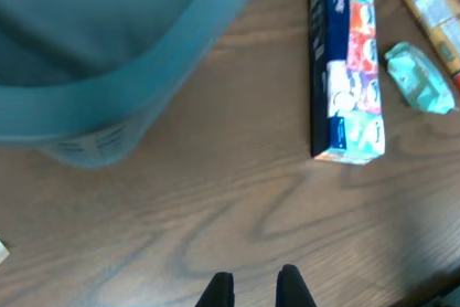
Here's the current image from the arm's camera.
real length of the teal packet at (419, 81) (cm)? 12.2 cm.
Which one is closer up, the colourful tissue pack at (346, 107) or the teal packet at (419, 81)? The colourful tissue pack.
